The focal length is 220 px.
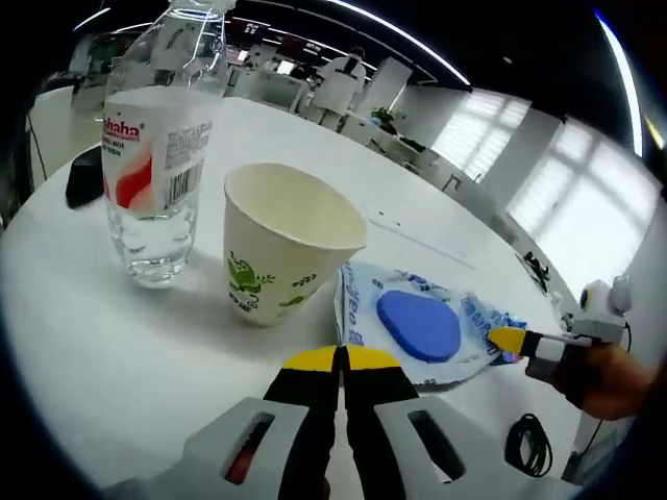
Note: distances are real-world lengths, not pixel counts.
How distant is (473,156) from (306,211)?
157.19 inches

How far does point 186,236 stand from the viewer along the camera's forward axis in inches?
3.96

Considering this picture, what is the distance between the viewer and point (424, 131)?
4.478m

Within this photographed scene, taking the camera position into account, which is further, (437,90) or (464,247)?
(437,90)

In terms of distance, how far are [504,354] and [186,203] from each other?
37.3 cm

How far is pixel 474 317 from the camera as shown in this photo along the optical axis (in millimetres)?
221

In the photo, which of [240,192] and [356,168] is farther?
[356,168]

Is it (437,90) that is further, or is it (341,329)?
(437,90)

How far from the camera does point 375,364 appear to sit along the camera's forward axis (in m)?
0.082

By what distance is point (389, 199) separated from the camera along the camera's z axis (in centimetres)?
44.0

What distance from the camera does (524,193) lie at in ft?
6.650

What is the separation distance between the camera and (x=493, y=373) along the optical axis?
196 mm

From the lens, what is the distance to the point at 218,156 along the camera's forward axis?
253 millimetres

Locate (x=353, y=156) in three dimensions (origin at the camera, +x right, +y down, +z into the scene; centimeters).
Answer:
(3.6, -25.8, 58.1)

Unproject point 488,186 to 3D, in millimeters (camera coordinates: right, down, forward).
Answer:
(2173, -907, 2629)

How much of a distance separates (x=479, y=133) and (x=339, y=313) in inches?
167.47

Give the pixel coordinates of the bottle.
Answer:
(156, 156)

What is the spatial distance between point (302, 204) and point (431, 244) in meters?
0.313
